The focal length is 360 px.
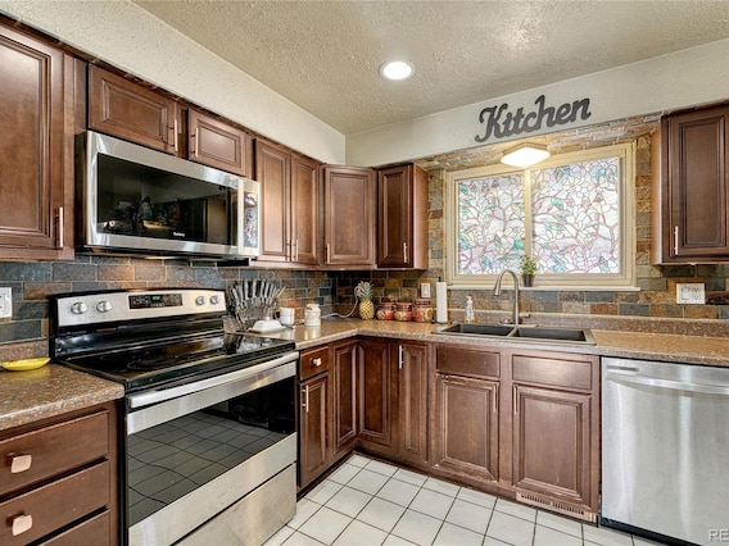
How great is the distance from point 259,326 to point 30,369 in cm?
109

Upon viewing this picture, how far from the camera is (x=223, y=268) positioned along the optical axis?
92.4 inches

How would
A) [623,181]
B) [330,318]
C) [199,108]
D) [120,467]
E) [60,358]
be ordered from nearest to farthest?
[120,467], [60,358], [199,108], [623,181], [330,318]

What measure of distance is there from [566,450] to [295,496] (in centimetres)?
146

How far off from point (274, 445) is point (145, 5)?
2.13 metres

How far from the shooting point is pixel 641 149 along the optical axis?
221 cm

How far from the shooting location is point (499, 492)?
2023mm

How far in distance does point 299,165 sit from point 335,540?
7.37 feet

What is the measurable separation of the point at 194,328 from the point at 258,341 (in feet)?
1.41

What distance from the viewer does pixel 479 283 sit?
2.75 meters

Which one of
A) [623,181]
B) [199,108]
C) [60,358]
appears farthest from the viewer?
[623,181]

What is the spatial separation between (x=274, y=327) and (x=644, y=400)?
2.10 meters

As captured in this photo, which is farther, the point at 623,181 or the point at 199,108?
the point at 623,181

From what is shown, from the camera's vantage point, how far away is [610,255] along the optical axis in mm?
2318

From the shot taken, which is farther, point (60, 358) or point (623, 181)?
point (623, 181)

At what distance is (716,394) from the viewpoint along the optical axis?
1.51m

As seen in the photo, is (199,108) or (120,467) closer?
(120,467)

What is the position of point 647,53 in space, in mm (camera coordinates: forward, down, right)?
(1835, -1178, 1517)

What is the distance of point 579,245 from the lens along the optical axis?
2.42 m

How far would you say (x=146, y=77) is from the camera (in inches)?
65.7

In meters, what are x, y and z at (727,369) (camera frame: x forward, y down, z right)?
(1.50, 0.43, 1.60)

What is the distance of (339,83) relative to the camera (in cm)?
223

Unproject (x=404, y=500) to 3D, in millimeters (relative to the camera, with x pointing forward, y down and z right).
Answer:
(2018, 1297, 234)
